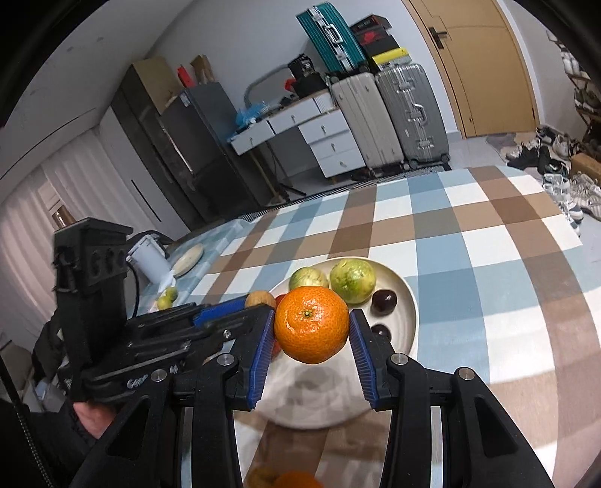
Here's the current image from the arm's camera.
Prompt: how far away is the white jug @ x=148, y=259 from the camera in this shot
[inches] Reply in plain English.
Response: Seen from the camera, the white jug @ x=148, y=259 lies at a depth of 37.0 inches.

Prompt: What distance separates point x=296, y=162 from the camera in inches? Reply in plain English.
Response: Point x=296, y=162 appears at a camera distance of 86.8 inches.

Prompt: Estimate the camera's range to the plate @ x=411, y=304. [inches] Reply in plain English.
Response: In camera coordinates, the plate @ x=411, y=304 has a depth of 7.5 inches.

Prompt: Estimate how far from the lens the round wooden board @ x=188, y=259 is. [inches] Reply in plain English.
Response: The depth of the round wooden board @ x=188, y=259 is 36.2 inches.

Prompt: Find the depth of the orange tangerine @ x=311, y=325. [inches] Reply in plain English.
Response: The orange tangerine @ x=311, y=325 sits 4.4 inches from the camera.

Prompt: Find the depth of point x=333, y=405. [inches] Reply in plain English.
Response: The image puts point x=333, y=405 at a depth of 6.7 inches.

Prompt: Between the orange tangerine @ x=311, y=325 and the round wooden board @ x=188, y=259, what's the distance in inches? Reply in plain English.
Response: The direct distance between the orange tangerine @ x=311, y=325 and the round wooden board @ x=188, y=259 works out to 38.4 inches.

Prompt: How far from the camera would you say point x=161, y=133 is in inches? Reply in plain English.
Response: In this image, the depth of point x=161, y=133 is roughly 72.1 inches.

